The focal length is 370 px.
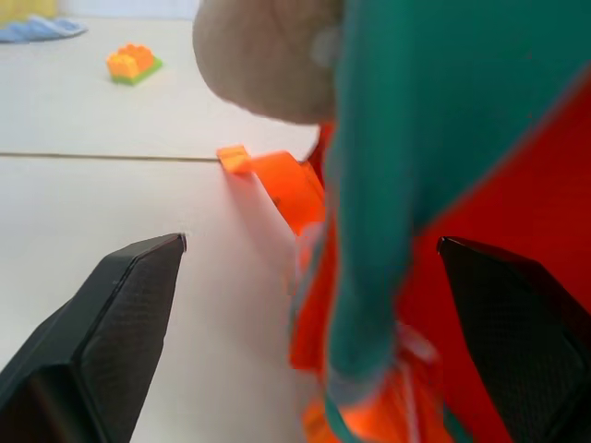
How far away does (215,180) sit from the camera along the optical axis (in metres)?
0.292

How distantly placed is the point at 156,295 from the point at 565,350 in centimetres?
7.9

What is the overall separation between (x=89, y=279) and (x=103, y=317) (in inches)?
0.46

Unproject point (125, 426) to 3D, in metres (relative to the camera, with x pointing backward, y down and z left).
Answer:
(-0.066, 0.038, 0.030)

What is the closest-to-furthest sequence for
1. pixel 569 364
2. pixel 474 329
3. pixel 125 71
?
pixel 569 364
pixel 474 329
pixel 125 71

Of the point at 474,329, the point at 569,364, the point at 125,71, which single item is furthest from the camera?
the point at 125,71

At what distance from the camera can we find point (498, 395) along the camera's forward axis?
0.075 meters

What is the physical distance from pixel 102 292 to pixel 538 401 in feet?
0.261

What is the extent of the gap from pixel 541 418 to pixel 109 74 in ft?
1.578

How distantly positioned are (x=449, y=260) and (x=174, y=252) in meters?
0.069

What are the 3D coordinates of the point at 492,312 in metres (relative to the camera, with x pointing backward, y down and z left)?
(-0.076, 0.019, -0.043)

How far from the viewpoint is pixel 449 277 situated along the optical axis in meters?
0.089

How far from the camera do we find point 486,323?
7.8 centimetres

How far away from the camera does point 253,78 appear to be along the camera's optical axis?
0.335 ft

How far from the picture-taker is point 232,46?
0.101 meters

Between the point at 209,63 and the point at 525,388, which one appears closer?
the point at 525,388

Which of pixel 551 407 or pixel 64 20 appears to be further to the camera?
pixel 64 20

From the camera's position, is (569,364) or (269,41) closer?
(569,364)

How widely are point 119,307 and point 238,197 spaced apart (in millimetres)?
218

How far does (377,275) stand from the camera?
84 millimetres

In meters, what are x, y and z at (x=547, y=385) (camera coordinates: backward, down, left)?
(-0.062, 0.028, -0.044)

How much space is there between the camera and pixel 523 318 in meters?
0.068

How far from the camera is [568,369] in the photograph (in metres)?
0.057
